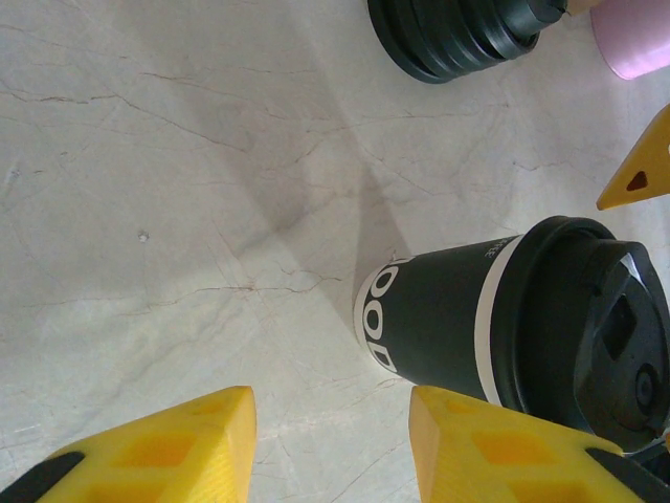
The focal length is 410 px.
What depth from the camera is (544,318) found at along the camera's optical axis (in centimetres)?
12.9

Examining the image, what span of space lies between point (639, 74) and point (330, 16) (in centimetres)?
33.6

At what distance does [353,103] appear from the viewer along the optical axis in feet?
0.773

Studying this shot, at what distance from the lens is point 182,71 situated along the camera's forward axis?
0.620ft

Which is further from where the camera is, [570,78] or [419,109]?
[570,78]

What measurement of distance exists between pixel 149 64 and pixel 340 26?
111mm

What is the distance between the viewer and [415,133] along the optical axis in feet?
0.849

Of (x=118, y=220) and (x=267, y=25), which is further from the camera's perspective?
(x=267, y=25)

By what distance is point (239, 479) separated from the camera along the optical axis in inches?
3.10

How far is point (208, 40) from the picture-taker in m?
0.195

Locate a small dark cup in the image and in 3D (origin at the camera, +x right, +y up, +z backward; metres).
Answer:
[450,320], at (0.046, -0.026, -0.157)

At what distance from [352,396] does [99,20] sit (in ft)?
0.711

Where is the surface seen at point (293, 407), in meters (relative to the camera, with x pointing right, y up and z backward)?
(-0.018, -0.079, -0.211)

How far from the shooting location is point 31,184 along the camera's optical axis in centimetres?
15.9

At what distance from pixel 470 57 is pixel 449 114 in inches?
1.89

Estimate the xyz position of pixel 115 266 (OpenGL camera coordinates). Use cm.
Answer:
(-9.0, -0.6, -17.2)

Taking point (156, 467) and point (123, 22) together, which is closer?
point (156, 467)

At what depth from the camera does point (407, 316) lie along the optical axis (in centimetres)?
18.3
